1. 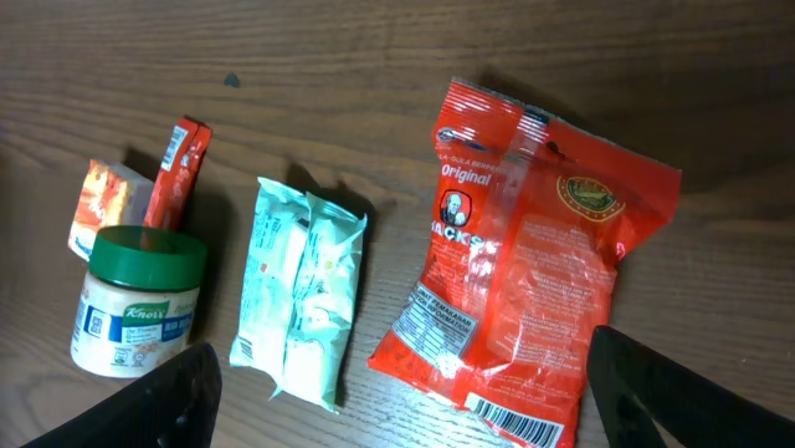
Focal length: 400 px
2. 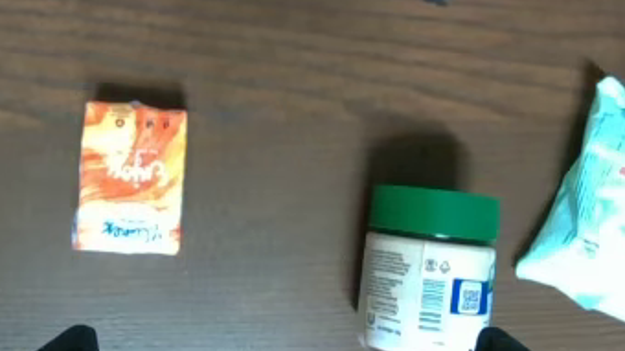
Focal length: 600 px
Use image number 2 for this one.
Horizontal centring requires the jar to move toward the left.
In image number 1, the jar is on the left.
